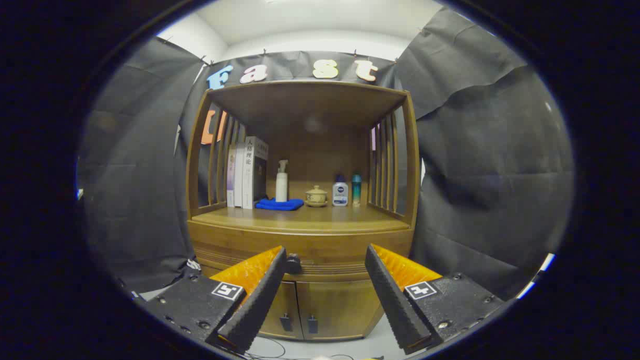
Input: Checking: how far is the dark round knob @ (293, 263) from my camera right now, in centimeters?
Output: around 27.3 centimeters
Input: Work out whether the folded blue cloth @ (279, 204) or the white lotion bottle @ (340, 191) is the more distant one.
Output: the white lotion bottle
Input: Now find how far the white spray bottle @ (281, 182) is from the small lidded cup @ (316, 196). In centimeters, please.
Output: around 14.4 centimeters
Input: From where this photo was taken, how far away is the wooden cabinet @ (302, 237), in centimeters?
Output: around 31.5 centimeters
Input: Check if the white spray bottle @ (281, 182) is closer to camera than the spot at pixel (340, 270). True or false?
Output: false
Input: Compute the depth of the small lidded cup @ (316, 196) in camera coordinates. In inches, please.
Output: around 23.4 inches
